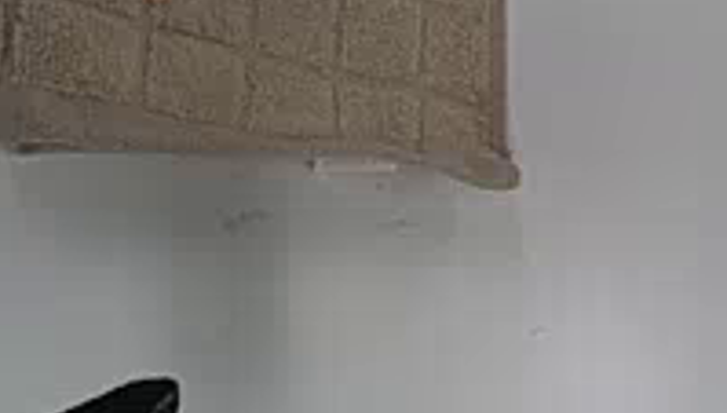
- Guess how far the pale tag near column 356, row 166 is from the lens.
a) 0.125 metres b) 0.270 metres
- b) 0.270 metres
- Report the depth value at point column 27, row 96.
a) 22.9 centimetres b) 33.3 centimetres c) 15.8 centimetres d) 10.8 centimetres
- a) 22.9 centimetres
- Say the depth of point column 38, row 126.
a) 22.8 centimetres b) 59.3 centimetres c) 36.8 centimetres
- a) 22.8 centimetres
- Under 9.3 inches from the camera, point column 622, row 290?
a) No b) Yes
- a) No
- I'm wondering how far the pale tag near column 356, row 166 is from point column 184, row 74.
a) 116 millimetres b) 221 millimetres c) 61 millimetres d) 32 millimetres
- c) 61 millimetres
